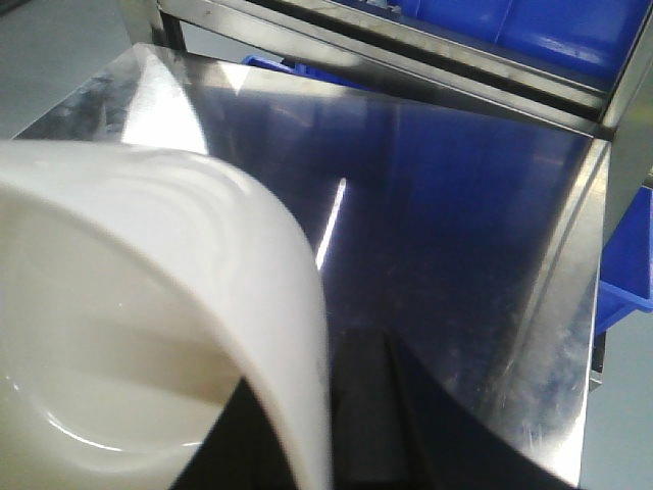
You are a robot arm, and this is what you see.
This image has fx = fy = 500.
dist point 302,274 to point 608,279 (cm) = 113
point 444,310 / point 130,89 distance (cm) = 45
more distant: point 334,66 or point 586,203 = point 334,66
